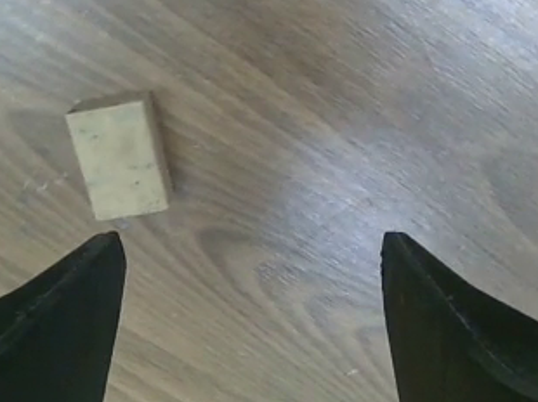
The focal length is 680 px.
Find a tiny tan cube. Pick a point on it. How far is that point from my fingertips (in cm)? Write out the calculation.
Where the fingertips would meet: pixel (249, 249), depth ≈ 14.9 cm
Tiny tan cube: pixel (117, 137), depth ≈ 18.5 cm
Forward = object depth - fingertip depth = 18.5 - 14.9 = 3.6 cm
Right of the fingertips ≈ -3.7 cm
Down from the fingertips ≈ -2.6 cm
Distance = √(forward² + right² + down²) = √(3.6² + (-3.7)² + (-2.6)²) = 5.8 cm
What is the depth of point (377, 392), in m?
0.230
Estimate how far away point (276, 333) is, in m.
0.221
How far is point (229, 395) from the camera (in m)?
0.230
